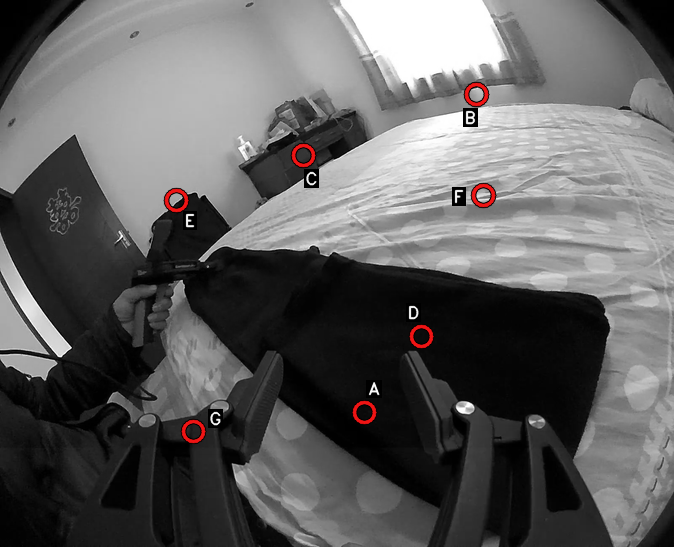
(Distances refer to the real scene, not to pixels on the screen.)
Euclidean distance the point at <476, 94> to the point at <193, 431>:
2363mm
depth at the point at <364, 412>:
150mm
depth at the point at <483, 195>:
280mm
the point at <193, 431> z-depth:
62mm
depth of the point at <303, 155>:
2037mm
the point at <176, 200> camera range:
1860mm
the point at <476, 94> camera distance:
1378mm
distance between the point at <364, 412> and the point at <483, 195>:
294mm
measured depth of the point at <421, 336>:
168mm
